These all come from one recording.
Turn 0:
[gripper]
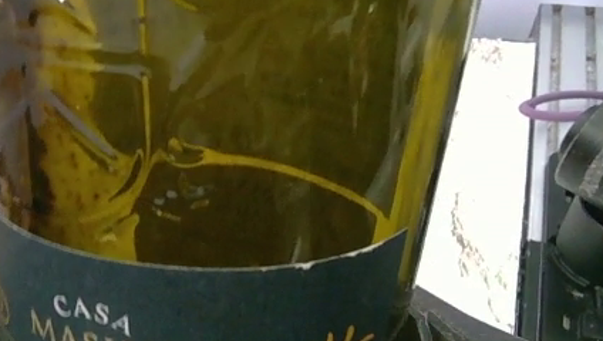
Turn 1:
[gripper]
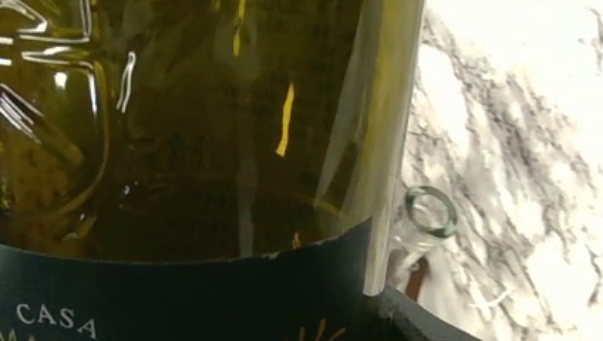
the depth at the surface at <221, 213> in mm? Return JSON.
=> {"result_mm": 75}
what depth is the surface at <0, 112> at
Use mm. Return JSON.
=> {"result_mm": 71}
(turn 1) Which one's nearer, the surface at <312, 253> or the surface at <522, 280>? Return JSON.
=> {"result": "surface at <312, 253>"}
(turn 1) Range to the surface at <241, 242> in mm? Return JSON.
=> {"result_mm": 76}
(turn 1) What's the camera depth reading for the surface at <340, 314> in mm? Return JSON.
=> {"result_mm": 87}
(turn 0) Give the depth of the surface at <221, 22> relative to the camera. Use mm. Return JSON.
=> {"result_mm": 68}
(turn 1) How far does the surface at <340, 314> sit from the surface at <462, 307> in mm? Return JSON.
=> {"result_mm": 328}
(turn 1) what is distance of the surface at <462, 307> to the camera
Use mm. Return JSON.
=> {"result_mm": 395}
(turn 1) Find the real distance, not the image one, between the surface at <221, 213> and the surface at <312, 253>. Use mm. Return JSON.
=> {"result_mm": 14}
